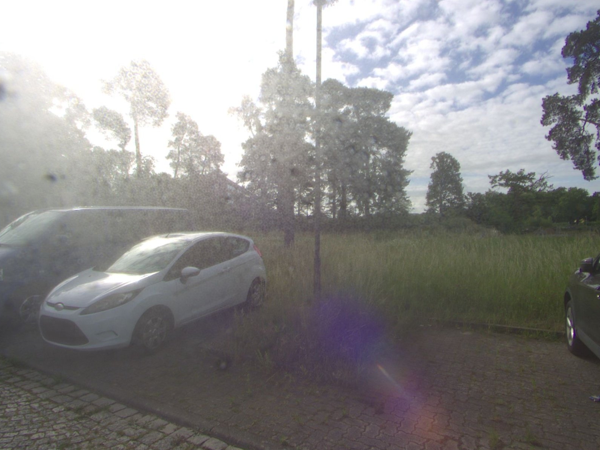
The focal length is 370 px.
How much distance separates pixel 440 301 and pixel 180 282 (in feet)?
14.9

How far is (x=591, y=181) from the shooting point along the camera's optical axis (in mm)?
38744

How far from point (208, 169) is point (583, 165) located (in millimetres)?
50266

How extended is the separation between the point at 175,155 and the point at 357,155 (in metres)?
35.3

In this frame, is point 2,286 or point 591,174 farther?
point 591,174

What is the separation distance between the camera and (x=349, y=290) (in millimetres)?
5296

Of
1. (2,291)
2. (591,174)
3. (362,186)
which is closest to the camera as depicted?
(2,291)

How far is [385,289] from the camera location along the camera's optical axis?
562 centimetres

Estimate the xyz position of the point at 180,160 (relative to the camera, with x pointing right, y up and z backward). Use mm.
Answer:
(-21495, 11096, -65061)

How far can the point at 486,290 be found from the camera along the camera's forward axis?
21.5 ft

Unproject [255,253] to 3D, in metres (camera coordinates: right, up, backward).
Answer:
(-0.84, -0.53, -6.95)

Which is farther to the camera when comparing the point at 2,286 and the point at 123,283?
the point at 2,286

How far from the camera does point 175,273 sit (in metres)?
5.01

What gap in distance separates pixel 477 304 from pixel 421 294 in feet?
3.11

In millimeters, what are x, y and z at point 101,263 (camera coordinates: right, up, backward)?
(-3077, -572, -5520)

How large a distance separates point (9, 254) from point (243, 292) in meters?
3.62

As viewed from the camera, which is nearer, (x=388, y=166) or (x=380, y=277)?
(x=380, y=277)

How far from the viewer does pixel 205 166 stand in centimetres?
6243

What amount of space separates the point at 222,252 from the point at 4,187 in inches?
983

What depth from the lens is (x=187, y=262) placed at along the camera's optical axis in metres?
6.32

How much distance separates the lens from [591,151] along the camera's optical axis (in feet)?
127

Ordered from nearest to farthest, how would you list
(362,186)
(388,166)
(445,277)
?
(445,277), (388,166), (362,186)

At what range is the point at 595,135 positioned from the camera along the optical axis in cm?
3808
